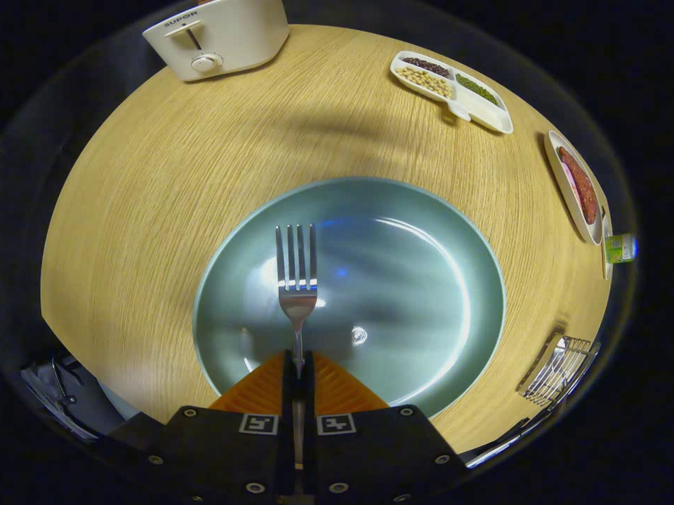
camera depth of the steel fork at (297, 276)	14.2 centimeters.
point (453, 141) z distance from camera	17.9 centimeters.
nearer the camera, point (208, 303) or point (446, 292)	Point (208, 303).
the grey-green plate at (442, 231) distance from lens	14.7 centimeters.
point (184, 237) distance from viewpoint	15.2 centimeters.
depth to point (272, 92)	17.5 centimeters.
